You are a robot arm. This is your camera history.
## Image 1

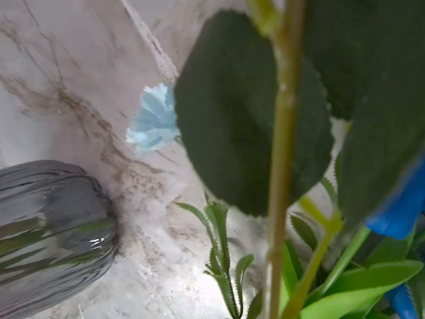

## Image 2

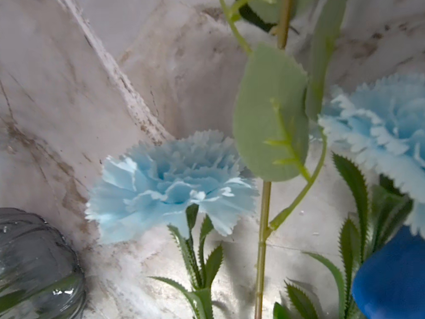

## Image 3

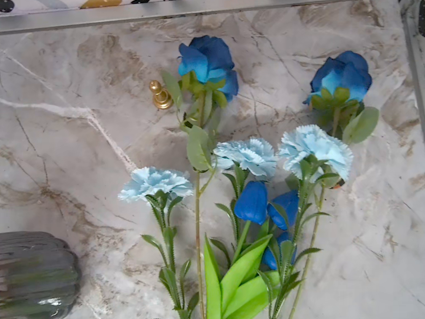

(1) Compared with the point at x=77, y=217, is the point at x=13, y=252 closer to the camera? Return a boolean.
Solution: True
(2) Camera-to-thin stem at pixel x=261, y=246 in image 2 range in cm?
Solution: I'd estimate 14.8 cm.
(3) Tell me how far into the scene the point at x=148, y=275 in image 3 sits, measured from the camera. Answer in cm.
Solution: About 33.2 cm from the camera.
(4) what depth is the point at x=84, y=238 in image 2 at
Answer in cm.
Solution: 21.5 cm.
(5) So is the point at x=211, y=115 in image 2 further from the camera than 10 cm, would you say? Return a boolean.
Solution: True
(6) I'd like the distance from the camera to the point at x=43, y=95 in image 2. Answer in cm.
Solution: It's 20.4 cm away.
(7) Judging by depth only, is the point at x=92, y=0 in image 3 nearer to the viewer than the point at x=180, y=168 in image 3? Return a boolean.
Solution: False
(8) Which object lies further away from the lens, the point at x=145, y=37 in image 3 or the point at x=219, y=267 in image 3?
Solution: That's the point at x=145, y=37 in image 3.
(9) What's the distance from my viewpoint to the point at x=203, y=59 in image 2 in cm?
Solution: It's roughly 15.1 cm from the lens.
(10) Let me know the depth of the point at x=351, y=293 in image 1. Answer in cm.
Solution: 12.4 cm.
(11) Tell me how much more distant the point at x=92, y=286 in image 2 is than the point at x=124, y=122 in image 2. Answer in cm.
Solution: It's 4.2 cm deeper.
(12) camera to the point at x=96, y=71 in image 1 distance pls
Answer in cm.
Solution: 23.9 cm from the camera.
